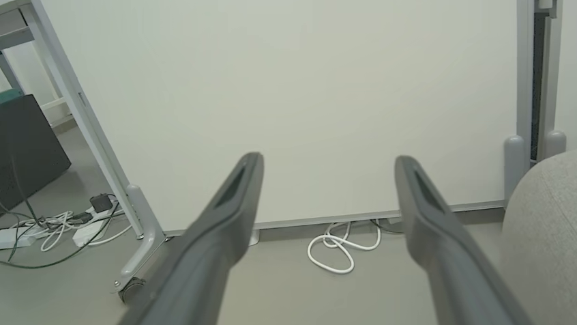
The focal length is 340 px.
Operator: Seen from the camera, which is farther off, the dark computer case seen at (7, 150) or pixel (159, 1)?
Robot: the dark computer case seen at (7, 150)
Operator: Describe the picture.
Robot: An open grey gripper faces a large white panel on a metal frame, with cables on the grey floor and a dark boxy object at the left.
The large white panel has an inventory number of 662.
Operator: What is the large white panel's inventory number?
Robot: It is 662.
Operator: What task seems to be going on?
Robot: The open gripper seems to be facing the floor area by a large white panel, but no clear task is under way.
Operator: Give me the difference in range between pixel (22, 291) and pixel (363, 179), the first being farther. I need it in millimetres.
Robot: ~321 mm
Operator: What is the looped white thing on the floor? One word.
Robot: Cable
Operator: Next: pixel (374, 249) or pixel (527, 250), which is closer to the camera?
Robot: pixel (527, 250)
